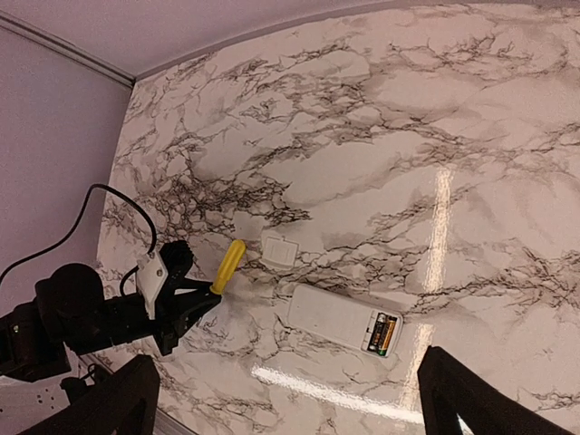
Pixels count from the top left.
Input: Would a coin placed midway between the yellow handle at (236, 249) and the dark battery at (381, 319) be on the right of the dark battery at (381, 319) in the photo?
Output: no
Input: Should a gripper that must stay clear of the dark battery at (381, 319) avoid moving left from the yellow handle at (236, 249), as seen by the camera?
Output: no
